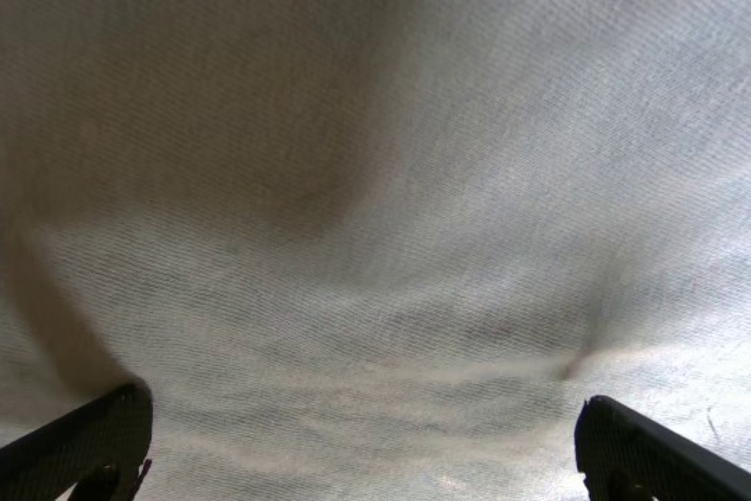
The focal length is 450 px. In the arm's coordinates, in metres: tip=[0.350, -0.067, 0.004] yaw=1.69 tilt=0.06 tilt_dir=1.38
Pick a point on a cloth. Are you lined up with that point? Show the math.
Cloth: at (401, 221)
Spot straight below the gripper: (360, 386)
Gap right in the image ≈ 0.007 m
Gap up in the image ≈ 0.040 m
Image right, in the arm's axes = (cos(yaw), sin(yaw)) = (cos(1.69), sin(1.69)) = (-0.119, 0.993)
Image up, in the arm's axes = (-sin(yaw), cos(yaw)) = (-0.993, -0.119)
Move = gap right × image right + gap up × image up = 0.007 × (-0.119, 0.993) + 0.040 × (-0.993, -0.119) = (-0.041, 0.002) m
New position = tip + move = (0.350, -0.067) + (-0.041, 0.002) = (0.309, -0.065) m
Distance to move = √((-0.041)² + 0.002²) = 0.041 m
Lined up (within 0.02 m)? 0.041 ≥ 0.02, so no
